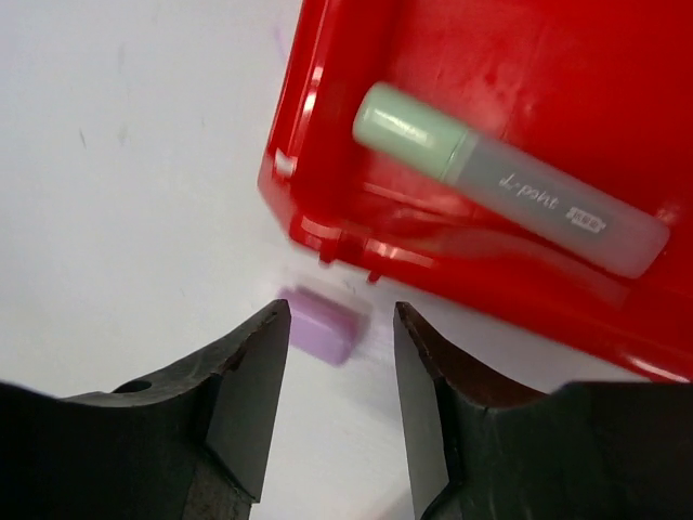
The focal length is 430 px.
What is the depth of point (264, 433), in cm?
11.6
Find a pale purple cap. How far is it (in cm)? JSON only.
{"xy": [326, 325], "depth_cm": 18.2}
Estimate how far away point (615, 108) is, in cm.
14.8
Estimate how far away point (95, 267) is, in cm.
23.7
